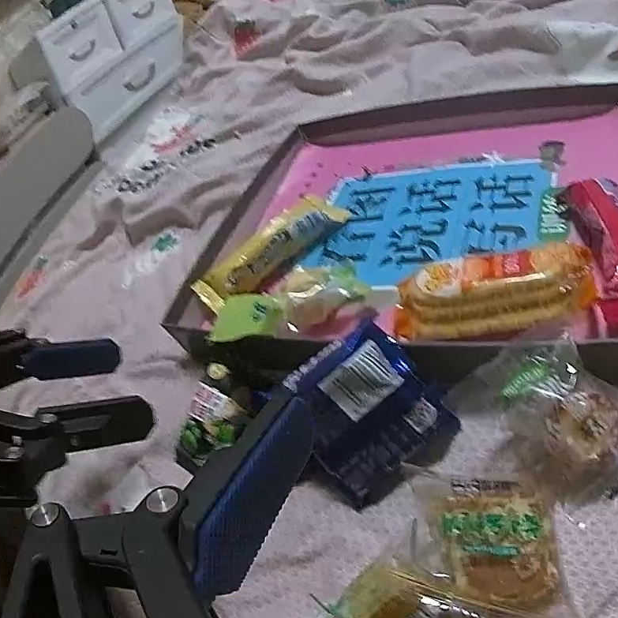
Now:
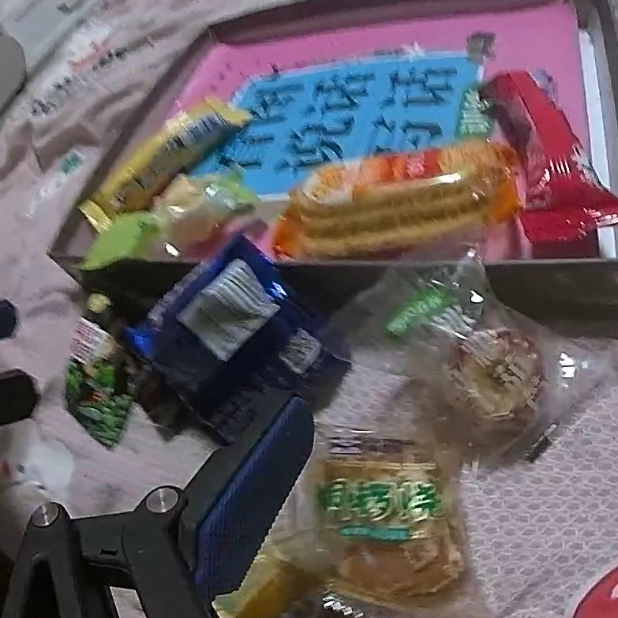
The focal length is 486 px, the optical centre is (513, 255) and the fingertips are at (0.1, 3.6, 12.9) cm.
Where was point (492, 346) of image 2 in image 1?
[583, 405]
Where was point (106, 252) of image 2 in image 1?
[235, 328]
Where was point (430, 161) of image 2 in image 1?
[523, 261]
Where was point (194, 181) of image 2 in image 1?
[311, 272]
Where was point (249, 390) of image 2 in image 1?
[375, 445]
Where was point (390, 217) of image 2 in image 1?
[493, 307]
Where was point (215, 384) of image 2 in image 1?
[345, 441]
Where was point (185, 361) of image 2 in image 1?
[319, 421]
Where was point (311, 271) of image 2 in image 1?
[430, 351]
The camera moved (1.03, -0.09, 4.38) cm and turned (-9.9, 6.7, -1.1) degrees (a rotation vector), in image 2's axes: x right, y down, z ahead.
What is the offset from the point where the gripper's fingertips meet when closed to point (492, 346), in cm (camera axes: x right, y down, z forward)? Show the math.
Match in image 1: (583, 405)
Lens distortion: too large to triangulate
Depth by eye ≈ 13.3 cm
Right of the camera = (x − centre x) × depth / focal length = (492 − 513) × 13.3 / 486 = -0.6 cm
Down from the camera = (y − centre y) × depth / focal length = (346 − 255) × 13.3 / 486 = 2.5 cm
Offset = (right, down, depth) − fingertips = (-0.6, 2.5, 13.3) − (0.1, 3.6, 12.9) = (-0.7, -1.1, 0.4) cm
If I closed now, would that point be between the fingertips? maybe
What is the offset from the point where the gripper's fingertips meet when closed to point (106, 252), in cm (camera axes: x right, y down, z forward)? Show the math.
Match in image 1: (235, 328)
Lens distortion: too large to triangulate
Depth by eye ≈ 16.0 cm
Right of the camera ≈ -18.1 cm
Down from the camera ≈ -0.1 cm
Offset = (right, down, depth) − fingertips = (-18.1, -0.1, 16.0) − (0.1, 3.6, 12.9) = (-18.2, -3.7, 3.1) cm
If I closed now, would that point be between the fingertips? no
